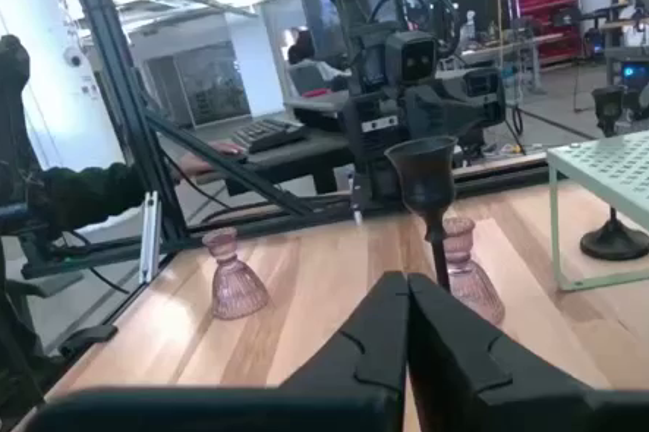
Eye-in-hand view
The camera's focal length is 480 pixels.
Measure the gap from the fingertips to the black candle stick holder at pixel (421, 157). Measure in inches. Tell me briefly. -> 4.1 inches from the fingertips.
